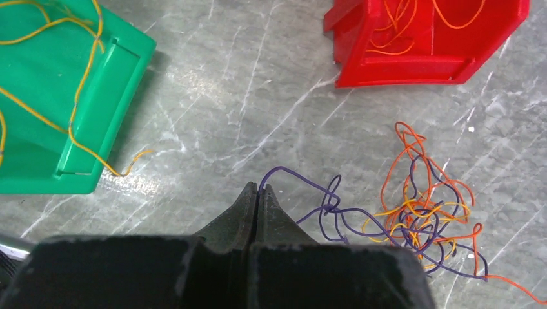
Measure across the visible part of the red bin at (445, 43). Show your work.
True size ≈ 12.3 cm
Opposite edges: (334, 43), (502, 43)
Size in the image = 502 - 334 = 168 px
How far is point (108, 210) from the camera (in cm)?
23.1
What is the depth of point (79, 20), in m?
0.194
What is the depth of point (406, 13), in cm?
25.2
